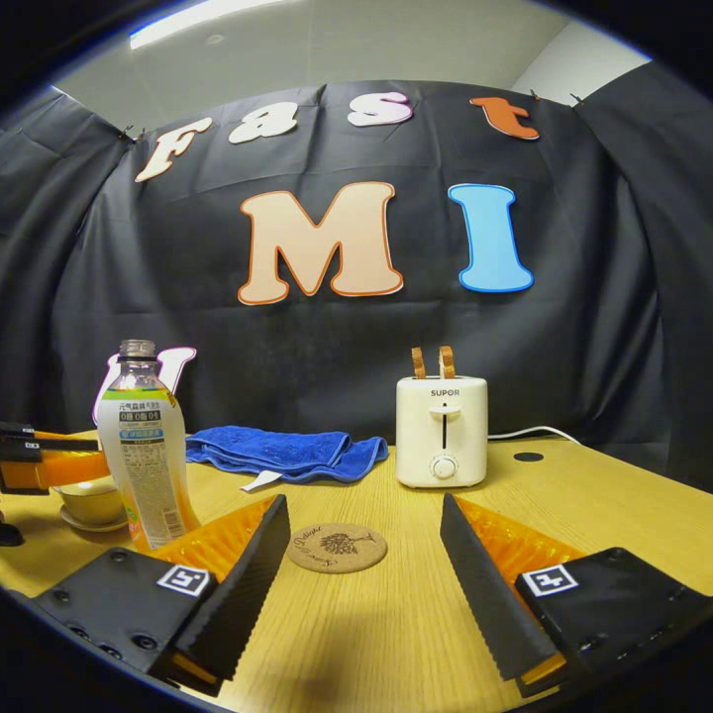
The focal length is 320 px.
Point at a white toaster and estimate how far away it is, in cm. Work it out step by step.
Position in the image: (439, 449)
Endpoints: (396, 432), (487, 432)
Apparent size = 487 − 396 = 91 px
True size ≈ 12.5 cm
Distance = focal length × true size / apparent size = 320 × 12.5 / 91 = 44.0 cm
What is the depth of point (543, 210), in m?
0.632
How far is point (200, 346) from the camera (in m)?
0.760
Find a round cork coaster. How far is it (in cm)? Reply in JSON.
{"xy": [334, 548], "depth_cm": 26.8}
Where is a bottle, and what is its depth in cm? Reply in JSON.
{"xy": [140, 414], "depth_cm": 17.0}
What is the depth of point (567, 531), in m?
0.250
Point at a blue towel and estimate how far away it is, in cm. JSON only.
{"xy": [241, 449], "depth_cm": 55.4}
